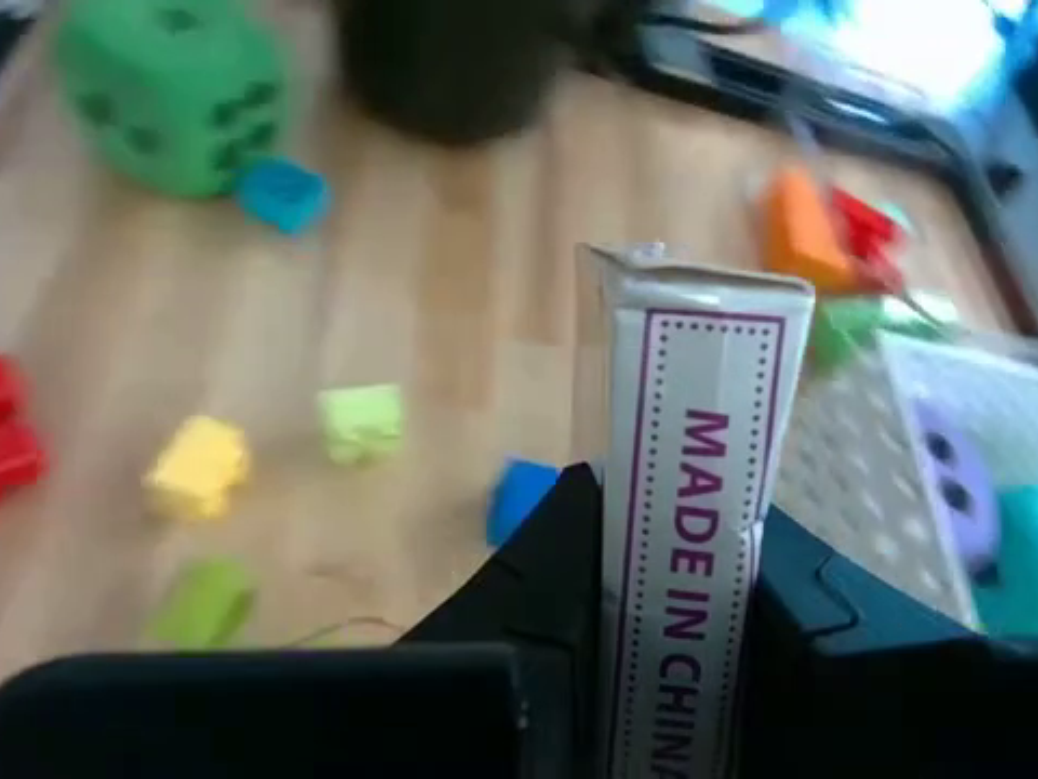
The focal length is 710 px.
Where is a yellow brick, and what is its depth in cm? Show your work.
Pixel: (204, 461)
Endpoints: (173, 515), (228, 424)
Apparent size = √((228 - 173)² + (515 - 424)²) = 106 px
Physical size ≈ 4.2 cm
Distance = focal length × physical size / apparent size = 710 × 4.2 / 106 = 28.1 cm
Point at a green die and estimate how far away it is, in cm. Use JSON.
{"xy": [169, 63], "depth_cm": 31.8}
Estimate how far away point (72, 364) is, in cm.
30.8
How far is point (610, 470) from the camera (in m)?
0.068
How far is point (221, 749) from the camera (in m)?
0.037
